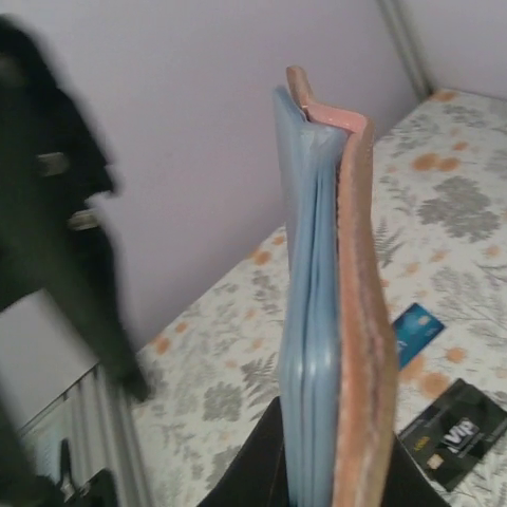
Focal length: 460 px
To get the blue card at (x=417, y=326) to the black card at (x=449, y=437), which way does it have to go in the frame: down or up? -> down
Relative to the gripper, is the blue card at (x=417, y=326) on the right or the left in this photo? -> right
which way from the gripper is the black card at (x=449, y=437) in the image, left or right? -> right
